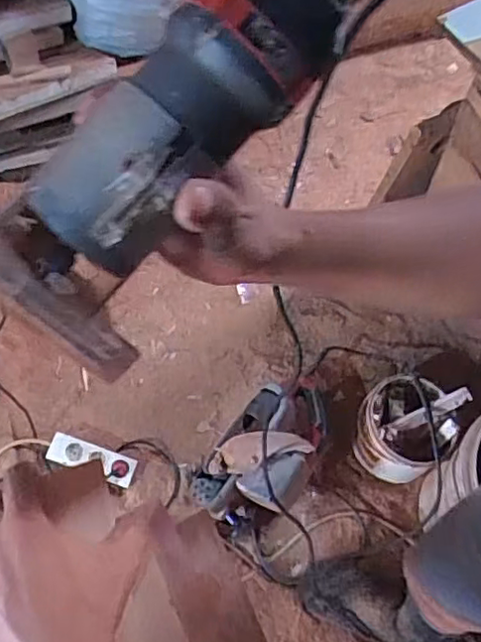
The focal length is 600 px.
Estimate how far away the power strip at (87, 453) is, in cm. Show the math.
Edges: (49, 444), (134, 475)
Actual size ≈ 20.1 cm
Size in the image = √((134 - 49)² + (475 - 444)²) = 90 px
Depth = focal length · actual size / size in the image = 600 · 20.1 / 90 = 134.0 cm
